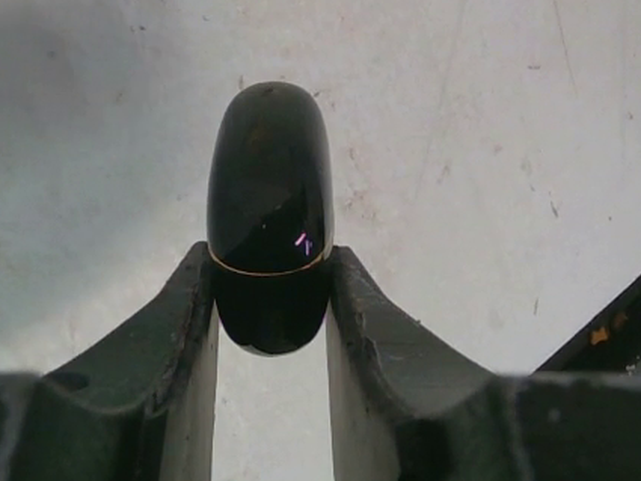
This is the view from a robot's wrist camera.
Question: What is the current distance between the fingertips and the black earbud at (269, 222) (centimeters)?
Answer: 3.8cm

